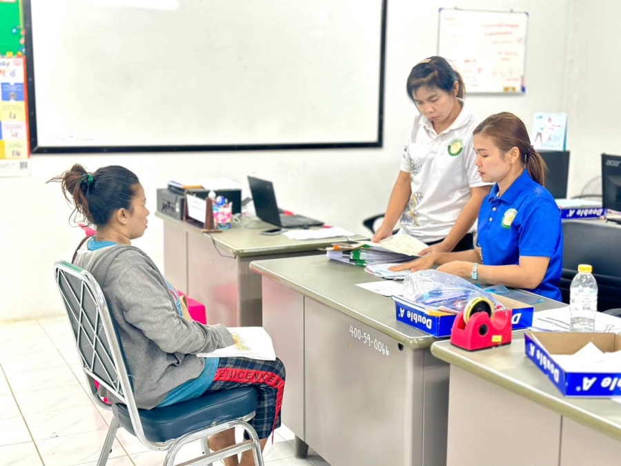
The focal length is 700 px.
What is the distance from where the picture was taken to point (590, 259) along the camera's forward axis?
305 centimetres

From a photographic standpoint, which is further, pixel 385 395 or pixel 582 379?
pixel 385 395

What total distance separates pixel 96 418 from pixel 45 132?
204 cm

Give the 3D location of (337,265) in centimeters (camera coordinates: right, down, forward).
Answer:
(10, 12, 267)

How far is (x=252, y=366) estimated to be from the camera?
2068 mm

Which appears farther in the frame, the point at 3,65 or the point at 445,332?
the point at 3,65

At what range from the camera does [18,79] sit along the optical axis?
4.21 metres

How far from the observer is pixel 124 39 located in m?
4.39

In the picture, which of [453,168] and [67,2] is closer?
[453,168]

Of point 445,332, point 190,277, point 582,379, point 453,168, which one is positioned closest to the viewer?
point 582,379

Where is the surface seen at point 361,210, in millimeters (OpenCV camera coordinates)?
(389, -172, 5289)

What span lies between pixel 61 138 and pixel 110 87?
441mm

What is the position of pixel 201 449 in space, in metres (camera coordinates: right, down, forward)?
(-0.44, 0.86, 2.78)

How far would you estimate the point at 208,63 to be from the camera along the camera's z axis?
4613mm

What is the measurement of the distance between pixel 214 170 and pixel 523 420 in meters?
3.52

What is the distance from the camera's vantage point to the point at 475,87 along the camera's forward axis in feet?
17.7

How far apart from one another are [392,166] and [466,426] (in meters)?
3.74

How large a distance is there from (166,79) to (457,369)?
334 centimetres

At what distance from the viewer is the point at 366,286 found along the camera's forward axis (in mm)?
2348

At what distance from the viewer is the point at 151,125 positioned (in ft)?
14.9

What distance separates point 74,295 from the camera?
6.27 ft

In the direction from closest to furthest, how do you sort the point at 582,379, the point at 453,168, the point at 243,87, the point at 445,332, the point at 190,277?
the point at 582,379, the point at 445,332, the point at 453,168, the point at 190,277, the point at 243,87

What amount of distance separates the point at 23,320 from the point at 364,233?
253 centimetres
